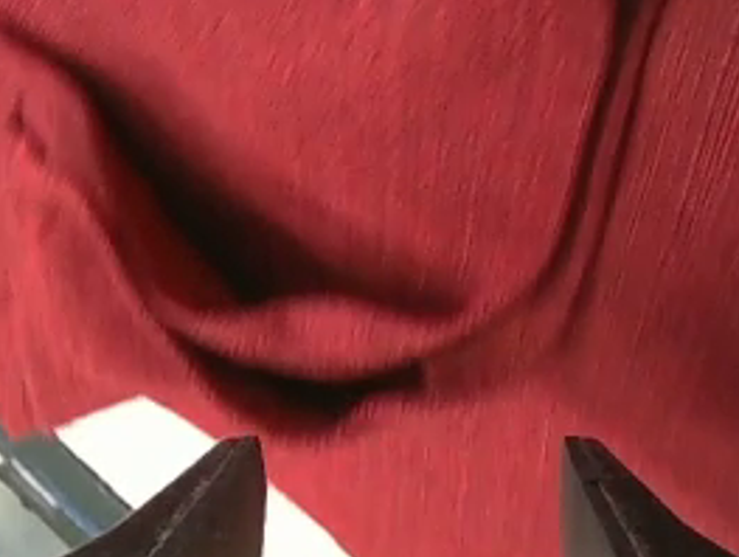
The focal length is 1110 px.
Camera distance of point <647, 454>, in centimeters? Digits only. 16.5
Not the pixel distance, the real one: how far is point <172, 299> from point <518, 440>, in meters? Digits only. 0.064
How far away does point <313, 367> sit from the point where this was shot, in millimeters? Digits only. 182
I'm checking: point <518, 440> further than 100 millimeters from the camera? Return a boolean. True
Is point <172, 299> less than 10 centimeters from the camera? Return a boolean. False
